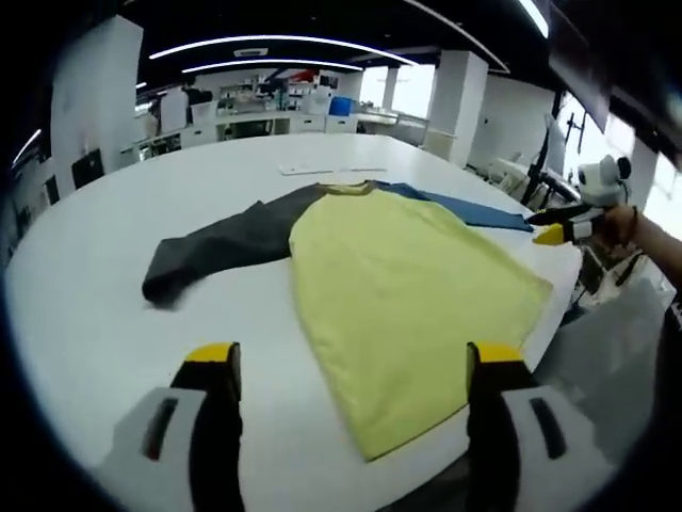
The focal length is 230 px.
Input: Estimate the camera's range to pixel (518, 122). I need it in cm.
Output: About 328.2 centimeters.
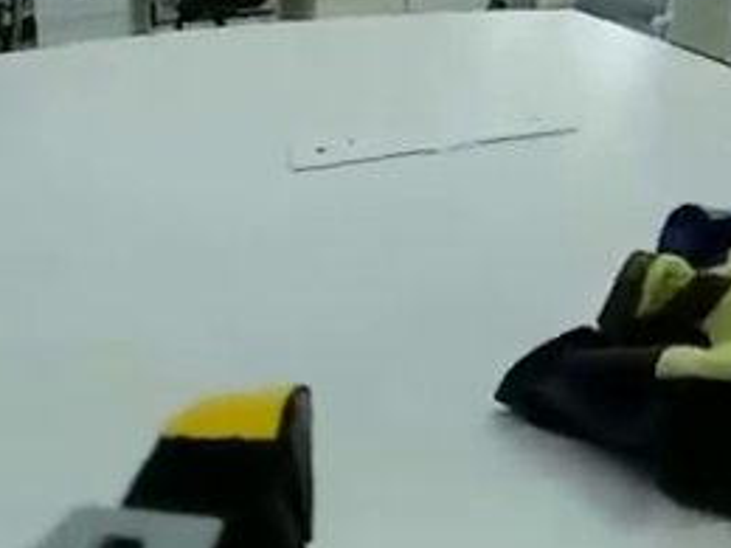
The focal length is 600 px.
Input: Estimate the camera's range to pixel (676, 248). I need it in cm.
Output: About 29.4 centimeters.
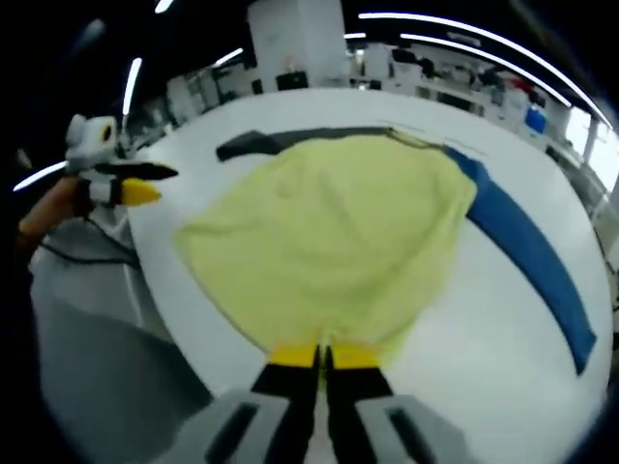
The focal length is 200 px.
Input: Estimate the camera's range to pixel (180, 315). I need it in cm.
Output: About 15.7 centimeters.
